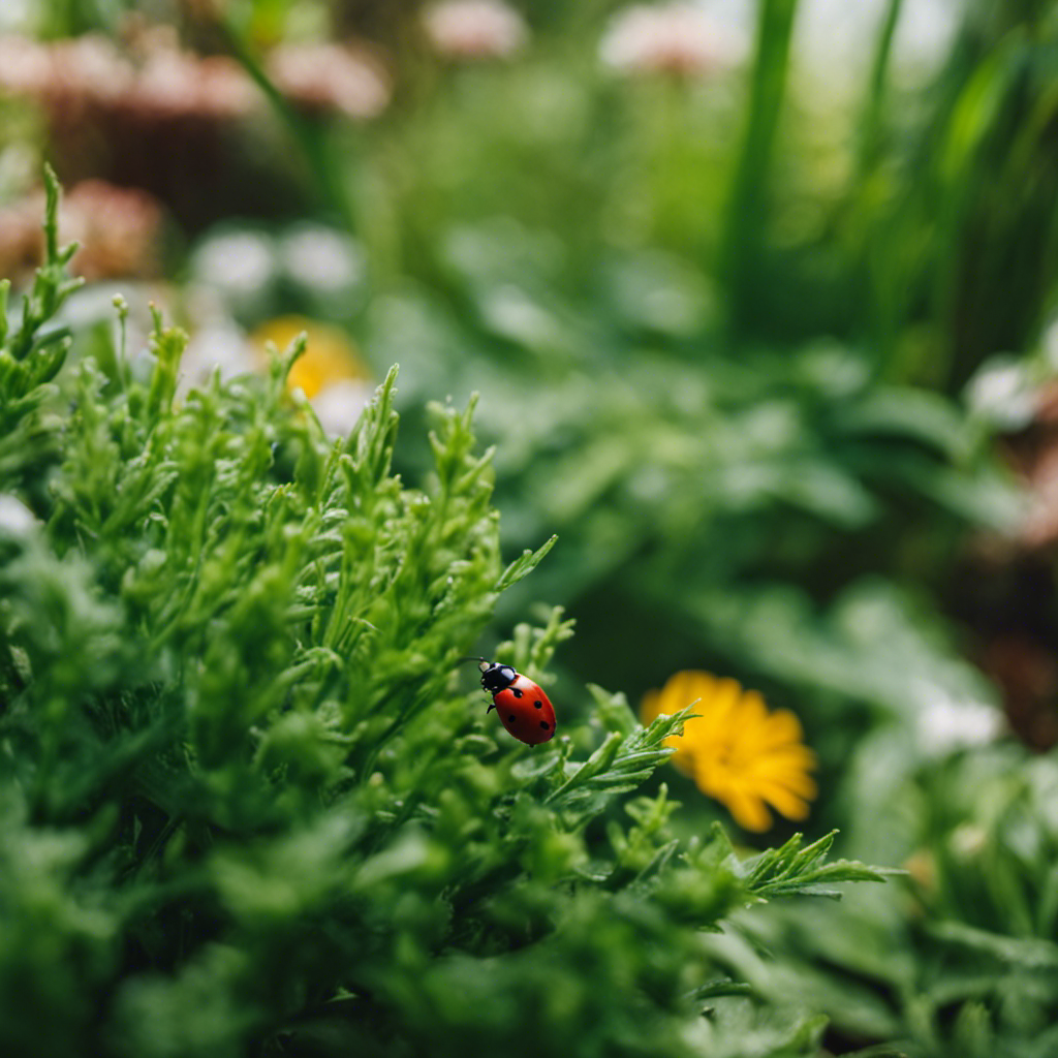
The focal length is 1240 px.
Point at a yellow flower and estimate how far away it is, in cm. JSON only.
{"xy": [738, 747], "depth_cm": 14.9}
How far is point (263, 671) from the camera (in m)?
0.096
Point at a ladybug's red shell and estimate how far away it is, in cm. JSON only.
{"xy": [525, 711], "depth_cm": 10.2}
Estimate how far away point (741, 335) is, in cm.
21.4
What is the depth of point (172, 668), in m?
0.097
